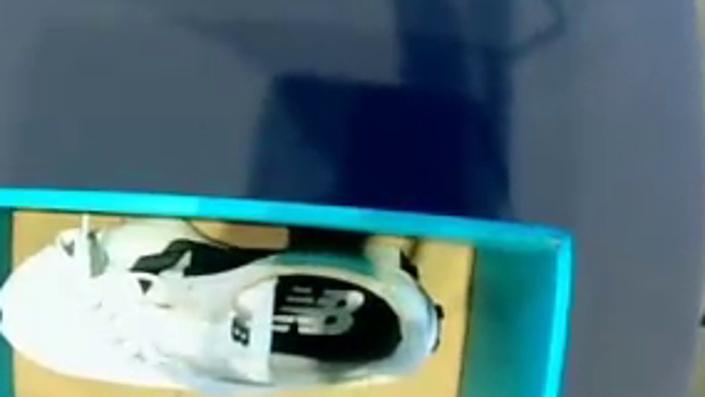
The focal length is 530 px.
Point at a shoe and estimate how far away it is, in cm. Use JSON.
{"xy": [150, 303], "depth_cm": 28.3}
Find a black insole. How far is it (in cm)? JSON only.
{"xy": [331, 321], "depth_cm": 32.8}
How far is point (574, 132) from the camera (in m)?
0.38
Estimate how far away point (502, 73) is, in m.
0.37
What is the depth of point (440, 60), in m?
0.37
